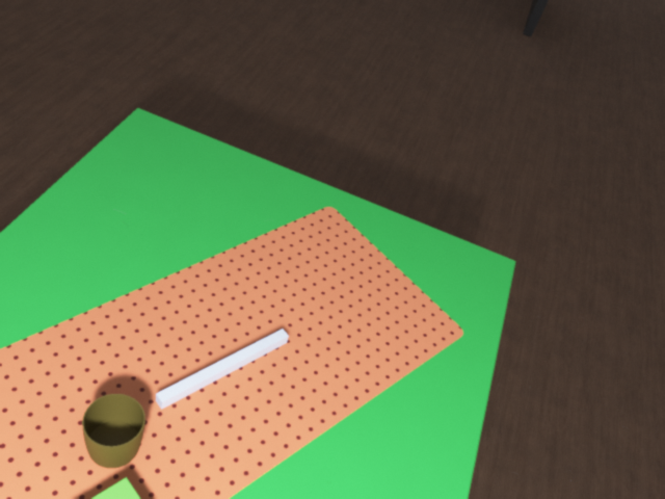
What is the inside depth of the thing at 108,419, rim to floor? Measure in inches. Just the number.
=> 1.7
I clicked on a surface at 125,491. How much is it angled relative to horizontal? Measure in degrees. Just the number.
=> 0
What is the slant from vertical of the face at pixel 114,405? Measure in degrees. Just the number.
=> 3
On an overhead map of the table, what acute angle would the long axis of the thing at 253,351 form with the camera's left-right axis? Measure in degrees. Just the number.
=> 40
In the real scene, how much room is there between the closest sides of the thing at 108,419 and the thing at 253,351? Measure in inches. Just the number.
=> 1.3
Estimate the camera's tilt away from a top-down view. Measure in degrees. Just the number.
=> 46
